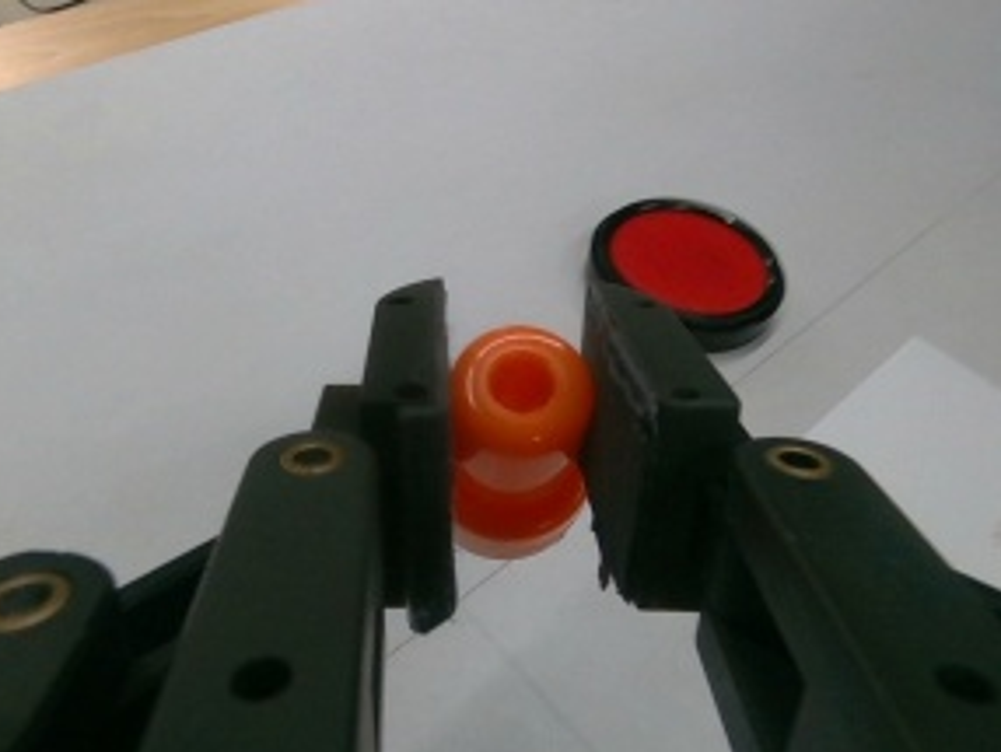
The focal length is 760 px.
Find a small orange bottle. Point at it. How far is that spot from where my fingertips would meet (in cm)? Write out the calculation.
Where the fingertips would meet: pixel (495, 387), depth ≈ 10.8 cm
Small orange bottle: pixel (519, 376), depth ≈ 10.7 cm
Forward = object depth − fingertip depth = 10.7 − 10.8 = -0.1 cm
Right of the fingertips ≈ 0.3 cm
Down from the fingertips ≈ -0.2 cm
Distance = √(forward² + right² + down²) = √((-0.1)² + 0.3² + (-0.2)²) = 0.4 cm
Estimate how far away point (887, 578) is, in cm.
6.2
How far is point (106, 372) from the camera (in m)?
0.23
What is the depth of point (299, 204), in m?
0.28
